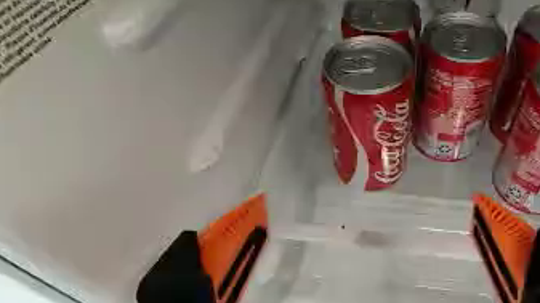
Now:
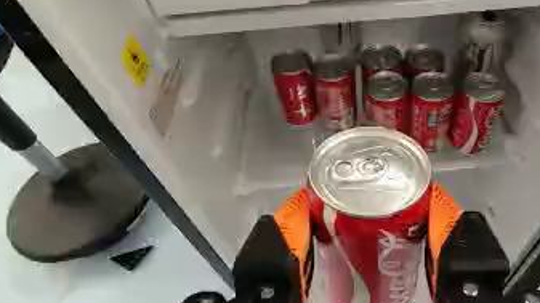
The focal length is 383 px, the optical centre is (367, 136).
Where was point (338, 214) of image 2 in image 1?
moved
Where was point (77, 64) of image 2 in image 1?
out of view
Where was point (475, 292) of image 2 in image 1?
on the gripper
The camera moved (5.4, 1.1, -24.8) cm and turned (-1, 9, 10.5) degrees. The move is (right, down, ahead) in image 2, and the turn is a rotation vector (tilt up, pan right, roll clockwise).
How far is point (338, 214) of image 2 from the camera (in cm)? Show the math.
Same point in image 1: it moved, so can't triangulate
Depth by eye ≈ 13.6 cm
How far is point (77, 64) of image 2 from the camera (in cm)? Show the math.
Same point in image 1: out of view, so can't triangulate
Depth by eye ≈ 24.1 cm
